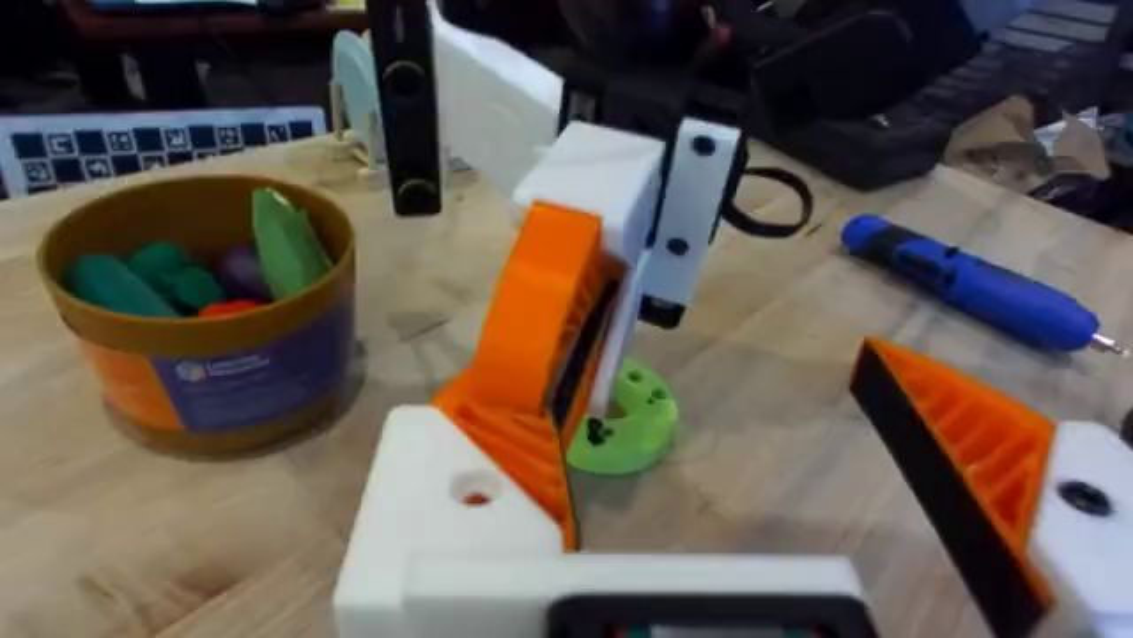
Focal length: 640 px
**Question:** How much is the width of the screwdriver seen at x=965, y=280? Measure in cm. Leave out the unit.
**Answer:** 4.6

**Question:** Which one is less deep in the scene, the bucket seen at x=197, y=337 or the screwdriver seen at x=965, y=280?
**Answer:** bucket

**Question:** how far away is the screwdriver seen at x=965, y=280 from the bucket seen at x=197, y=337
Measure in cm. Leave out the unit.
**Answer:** 55.6

